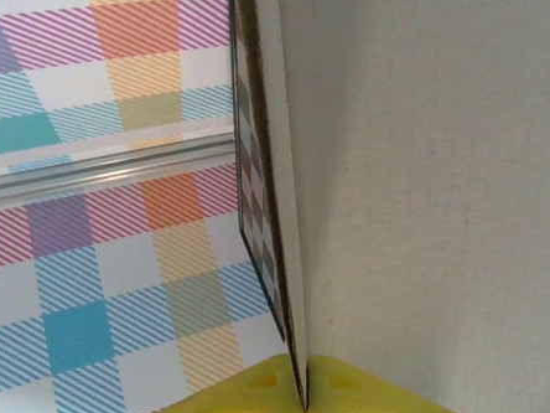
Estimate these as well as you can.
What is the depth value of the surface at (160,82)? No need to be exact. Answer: roughly 645 millimetres
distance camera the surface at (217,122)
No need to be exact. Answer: roughly 786 millimetres
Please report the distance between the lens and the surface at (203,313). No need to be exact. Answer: roughly 757 millimetres
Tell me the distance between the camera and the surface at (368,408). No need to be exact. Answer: roughly 71 millimetres
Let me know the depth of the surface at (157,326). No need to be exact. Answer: roughly 741 millimetres
